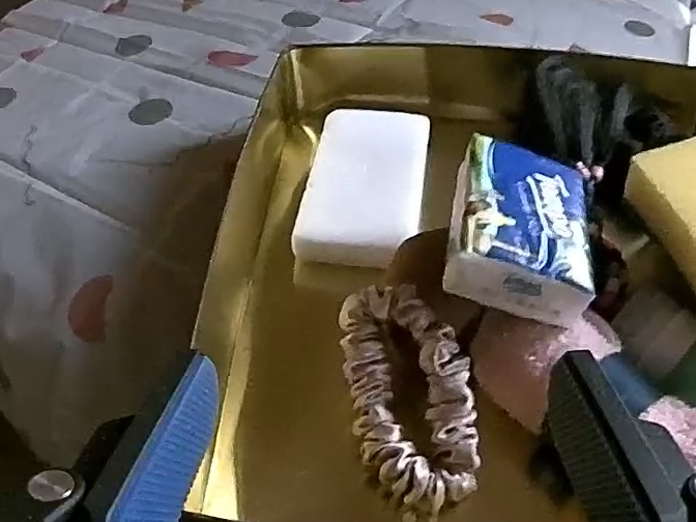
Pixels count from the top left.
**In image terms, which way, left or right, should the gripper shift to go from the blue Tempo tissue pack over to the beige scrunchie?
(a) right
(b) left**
b

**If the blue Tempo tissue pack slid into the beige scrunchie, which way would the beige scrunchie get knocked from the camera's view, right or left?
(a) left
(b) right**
a

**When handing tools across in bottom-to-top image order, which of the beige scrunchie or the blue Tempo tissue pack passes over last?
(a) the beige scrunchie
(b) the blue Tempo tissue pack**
b

